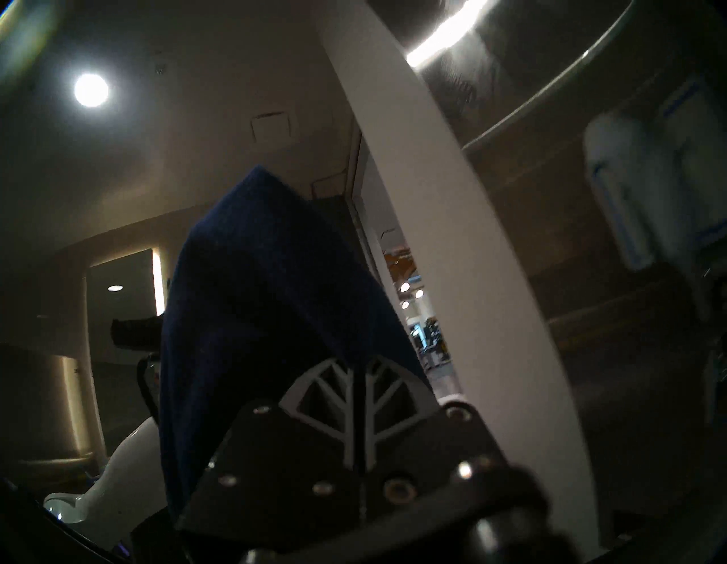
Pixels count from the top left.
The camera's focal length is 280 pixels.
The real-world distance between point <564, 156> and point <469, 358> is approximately 0.325 m.
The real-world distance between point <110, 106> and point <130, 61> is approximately 0.313 m.
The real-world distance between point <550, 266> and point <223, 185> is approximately 2.231 m.
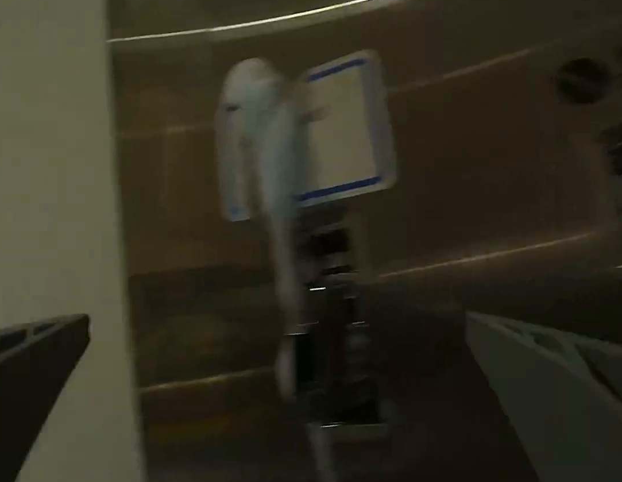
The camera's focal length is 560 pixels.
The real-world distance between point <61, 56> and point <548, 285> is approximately 0.438 m.
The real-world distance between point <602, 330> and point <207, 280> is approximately 0.174 m.
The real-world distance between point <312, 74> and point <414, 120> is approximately 0.055 m.
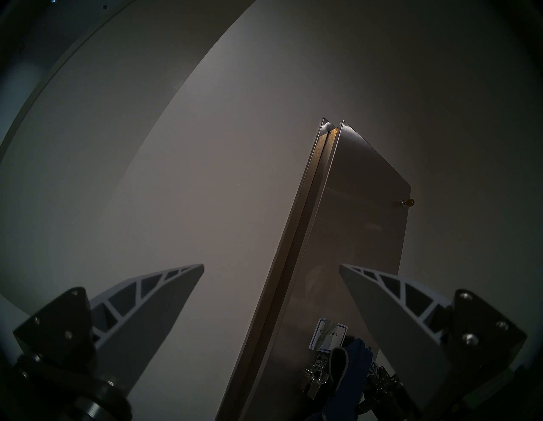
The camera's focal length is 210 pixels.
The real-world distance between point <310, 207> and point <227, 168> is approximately 0.168 m.
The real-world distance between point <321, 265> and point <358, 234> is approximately 0.118 m.
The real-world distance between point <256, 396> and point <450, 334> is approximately 0.362 m.
